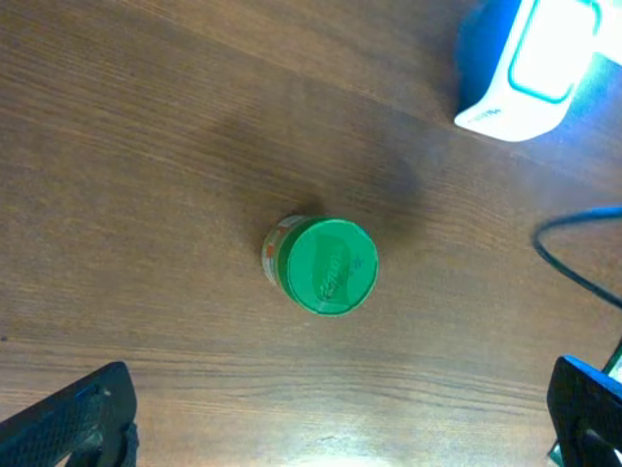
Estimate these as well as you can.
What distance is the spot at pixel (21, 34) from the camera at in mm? 290
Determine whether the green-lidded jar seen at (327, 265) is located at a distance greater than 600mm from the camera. No
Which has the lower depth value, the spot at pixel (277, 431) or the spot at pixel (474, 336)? spot at pixel (277, 431)
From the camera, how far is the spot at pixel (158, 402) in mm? 333
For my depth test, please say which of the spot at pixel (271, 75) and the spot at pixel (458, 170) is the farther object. spot at pixel (458, 170)
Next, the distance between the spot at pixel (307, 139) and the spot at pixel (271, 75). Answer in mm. 57
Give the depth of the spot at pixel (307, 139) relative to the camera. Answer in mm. 355
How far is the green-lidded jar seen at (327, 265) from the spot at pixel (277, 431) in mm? 176
